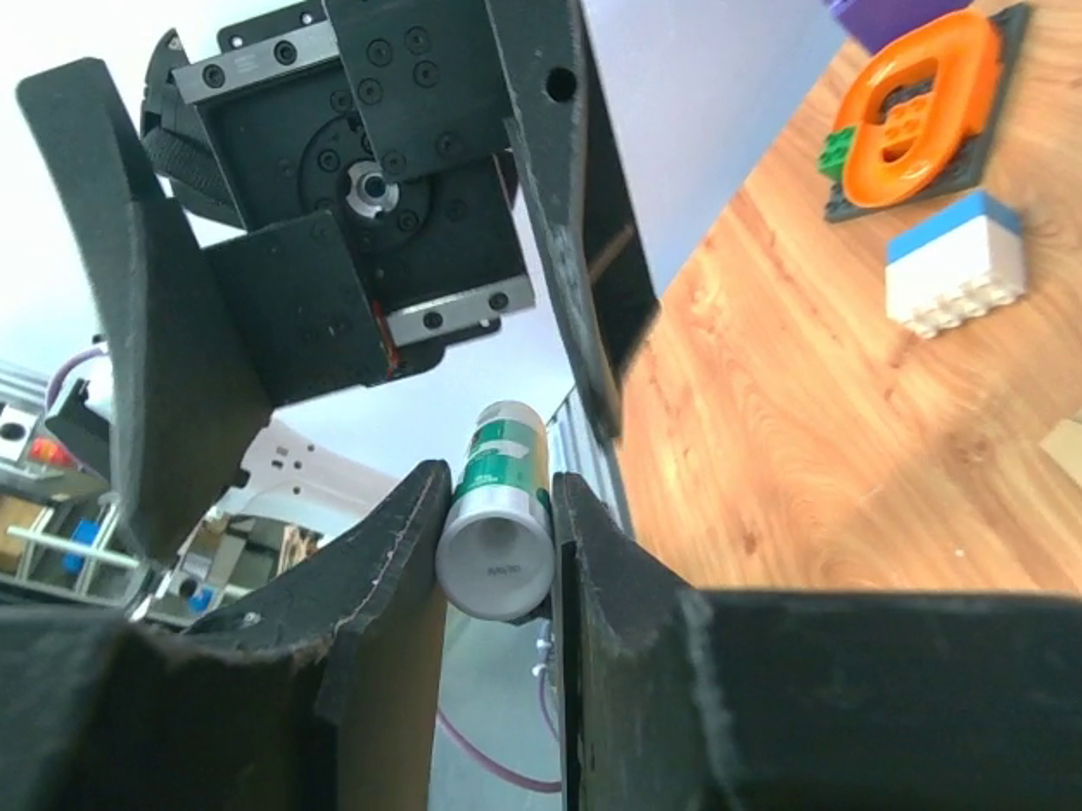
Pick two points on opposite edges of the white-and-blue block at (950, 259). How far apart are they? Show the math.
Real span ≈ 6.5 cm
Opposite edges: (932, 216), (975, 315)
Span in the image = sqrt((975 - 932)^2 + (315 - 216)^2) = 108 px
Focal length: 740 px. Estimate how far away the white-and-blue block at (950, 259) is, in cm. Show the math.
Depth = focal length * real span / span in the image = 740 * 6.5 / 108 = 44.5 cm
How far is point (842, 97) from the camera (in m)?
0.629
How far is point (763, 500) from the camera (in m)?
0.533
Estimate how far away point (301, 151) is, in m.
0.202
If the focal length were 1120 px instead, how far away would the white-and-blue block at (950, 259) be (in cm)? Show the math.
Depth = focal length * real span / span in the image = 1120 * 6.5 / 108 = 67.4 cm
